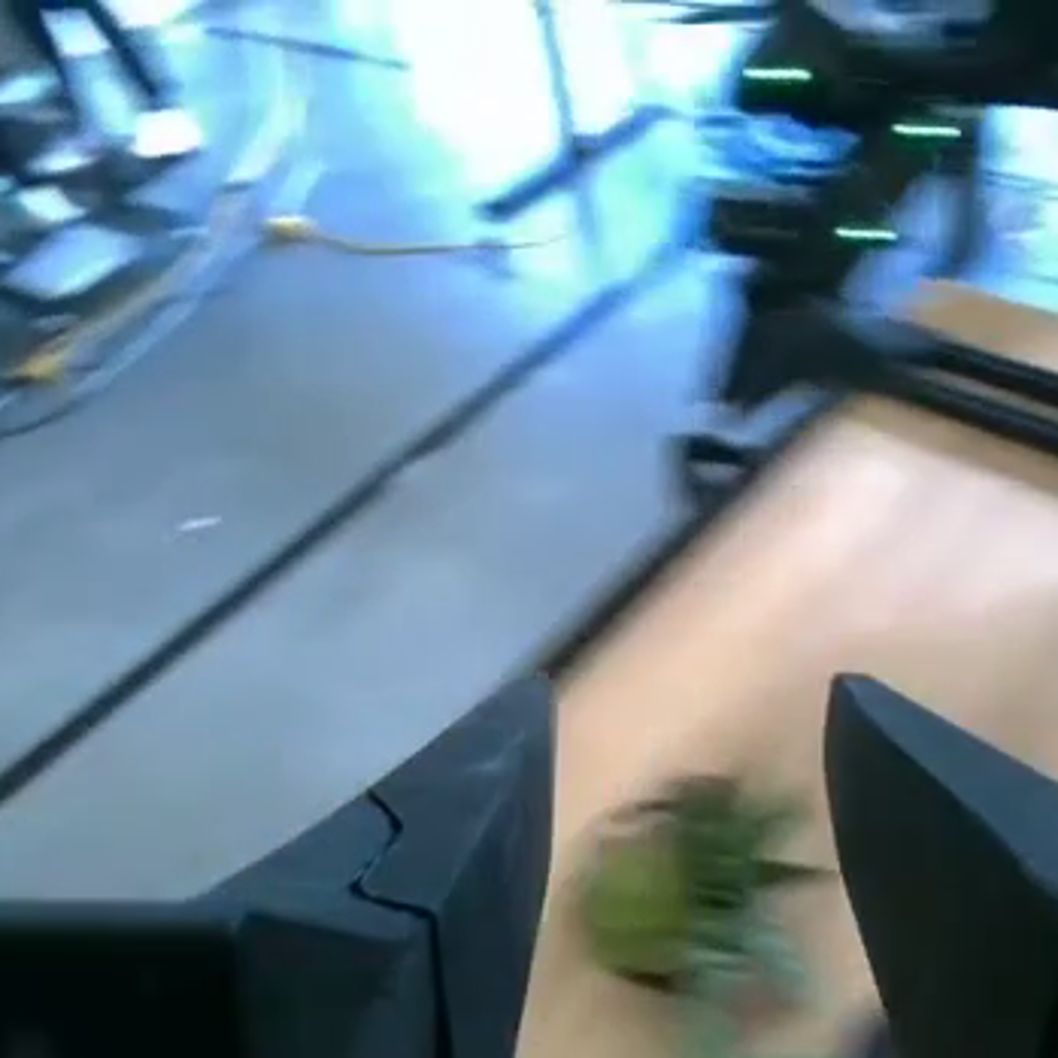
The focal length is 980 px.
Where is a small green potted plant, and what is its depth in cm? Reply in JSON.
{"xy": [689, 874], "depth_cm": 49.6}
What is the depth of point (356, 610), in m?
2.038
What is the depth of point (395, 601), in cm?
203.9
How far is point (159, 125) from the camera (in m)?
4.006
